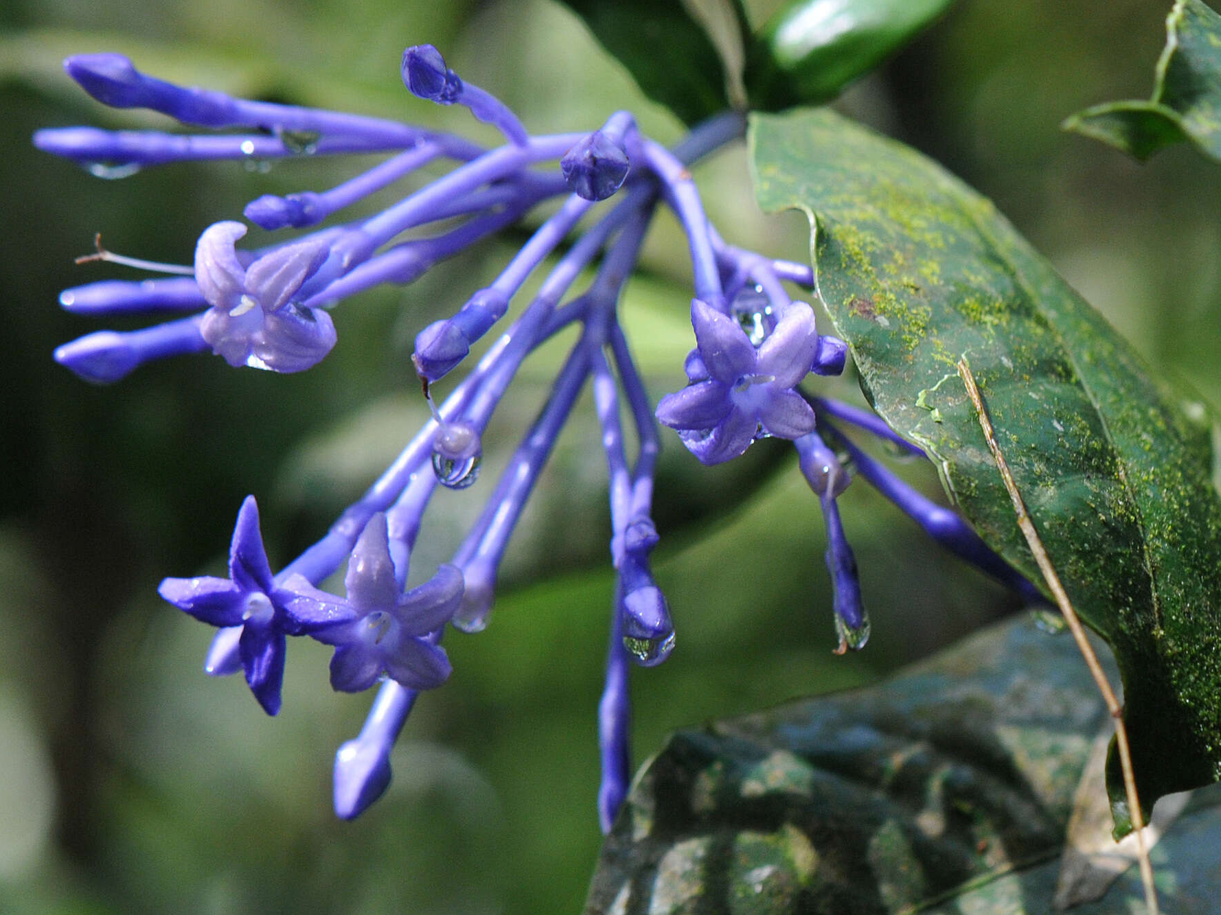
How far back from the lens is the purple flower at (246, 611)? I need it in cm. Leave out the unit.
12.4
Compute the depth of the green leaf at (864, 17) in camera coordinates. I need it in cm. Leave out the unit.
16.1
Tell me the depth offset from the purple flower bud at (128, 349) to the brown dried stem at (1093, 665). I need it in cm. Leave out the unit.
-2.7
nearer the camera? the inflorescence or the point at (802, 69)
inflorescence
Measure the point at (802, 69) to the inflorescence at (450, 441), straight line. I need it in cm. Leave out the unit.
5.1
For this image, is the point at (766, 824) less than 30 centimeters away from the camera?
Yes.
